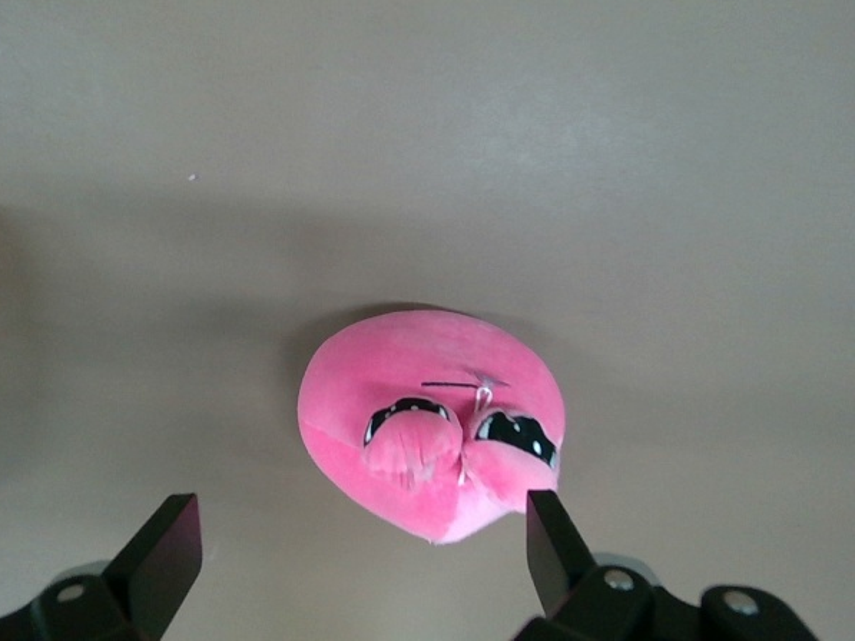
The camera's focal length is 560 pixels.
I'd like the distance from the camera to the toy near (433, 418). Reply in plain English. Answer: Roughly 295 millimeters from the viewpoint.
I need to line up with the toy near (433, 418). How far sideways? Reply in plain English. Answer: 30 millimeters right, approximately.
